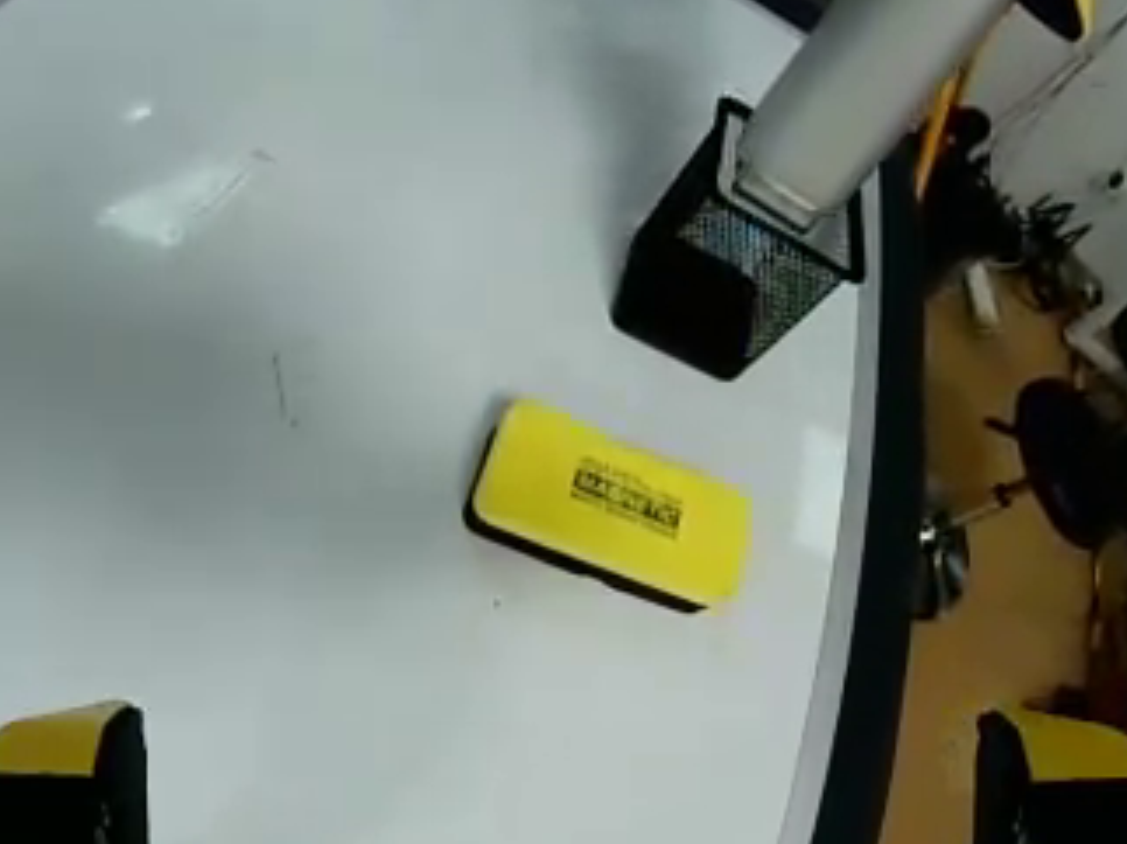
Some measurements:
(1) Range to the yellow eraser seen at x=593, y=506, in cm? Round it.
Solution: 27 centimeters.
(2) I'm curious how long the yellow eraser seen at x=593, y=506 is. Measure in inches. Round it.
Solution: 4 inches.
